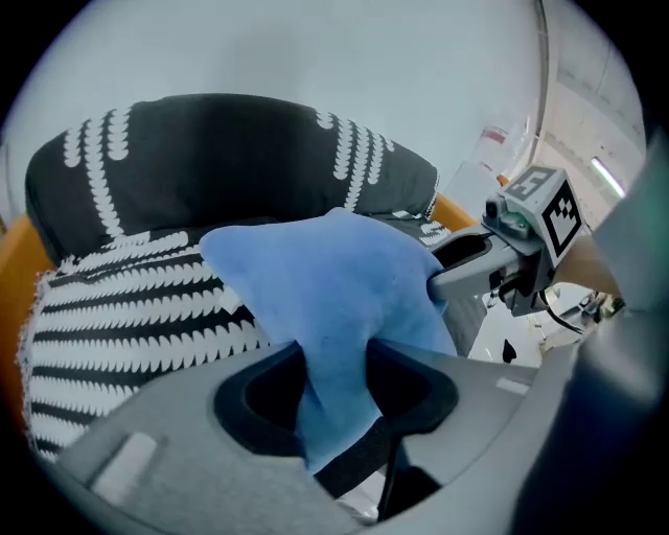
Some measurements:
I need to know: is the upright pillow at pixel (229, 157) nearer the camera than the spot at pixel (438, 141) is? (Y/N) Y
I need to know: is the spot at pixel (435, 210) nearer the camera than the spot at pixel (192, 329) is? (Y/N) N
I need to know: is the spot at pixel (458, 280) nearer the camera than the spot at pixel (211, 168) is? (Y/N) Y
I need to know: is the spot at pixel (415, 159) nearer the camera than the spot at pixel (412, 210) is? (Y/N) Y
what's the real distance the spot at pixel (192, 329) to the spot at pixel (438, 141)
Answer in mm. Number only. 1107
The upright pillow at pixel (229, 157) to the spot at pixel (435, 210), how far? Answer in mm. Number only. 959
How far from the spot at pixel (458, 280) is the spot at pixel (211, 168)? Answer in mm. Number only. 436
